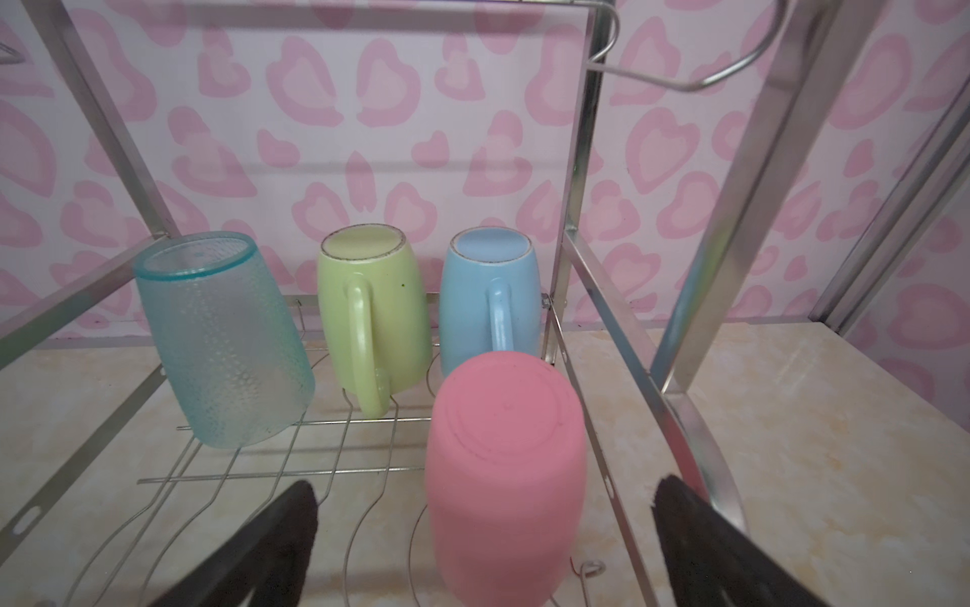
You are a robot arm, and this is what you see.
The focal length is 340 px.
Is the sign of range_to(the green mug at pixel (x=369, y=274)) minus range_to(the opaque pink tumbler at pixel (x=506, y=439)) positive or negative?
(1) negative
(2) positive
(2) positive
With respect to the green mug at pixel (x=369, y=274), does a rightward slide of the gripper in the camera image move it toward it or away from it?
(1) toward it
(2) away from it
(2) away from it
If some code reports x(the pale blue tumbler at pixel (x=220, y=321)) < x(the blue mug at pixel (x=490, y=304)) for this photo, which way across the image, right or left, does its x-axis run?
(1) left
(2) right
(2) right
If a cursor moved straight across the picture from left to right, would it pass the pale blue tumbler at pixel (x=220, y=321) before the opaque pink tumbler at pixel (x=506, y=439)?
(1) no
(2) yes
(2) yes
